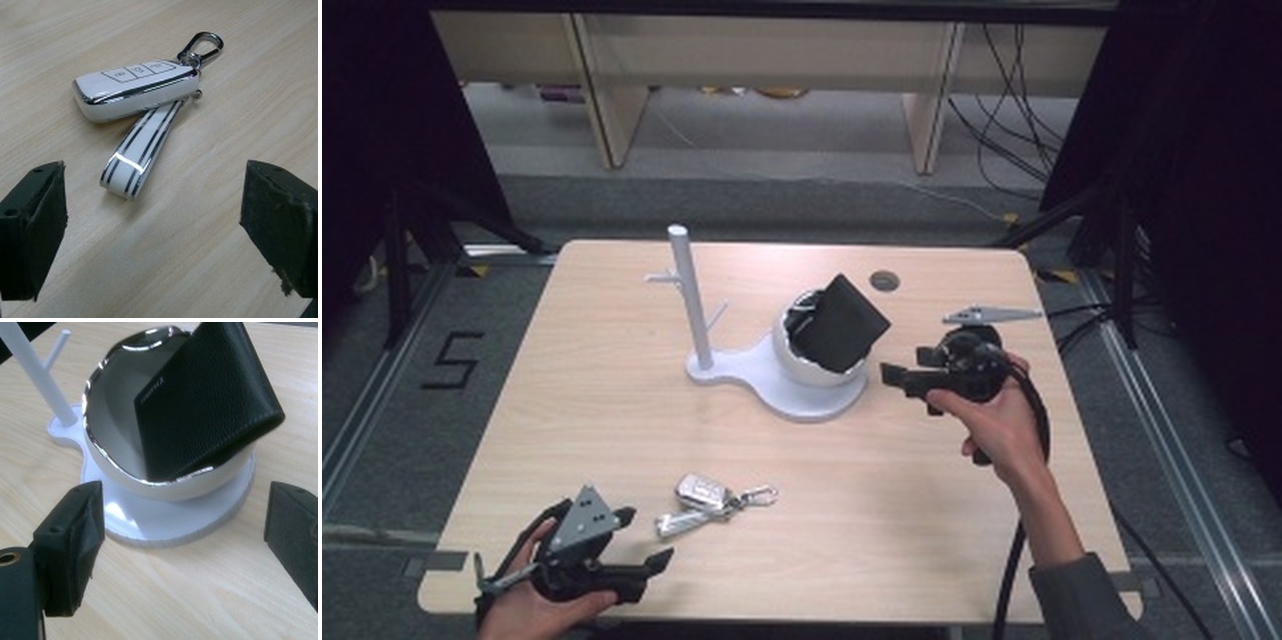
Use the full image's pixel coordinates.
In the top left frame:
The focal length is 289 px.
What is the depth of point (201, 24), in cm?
22.1
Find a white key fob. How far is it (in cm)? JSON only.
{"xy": [137, 85], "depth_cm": 14.9}
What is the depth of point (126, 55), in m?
0.198
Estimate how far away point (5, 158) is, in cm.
15.1
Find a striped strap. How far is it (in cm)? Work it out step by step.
Position in the image: (143, 150)
Endpoints: (125, 135), (159, 151)
Size in pixels = sqrt((159 - 125)^2 + (151 - 135)^2) = 38 px
Actual size: about 1.8 cm
Distance from the camera = focal length * actual size / size in pixels = 289 * 1.8 / 38 = 13.7 cm
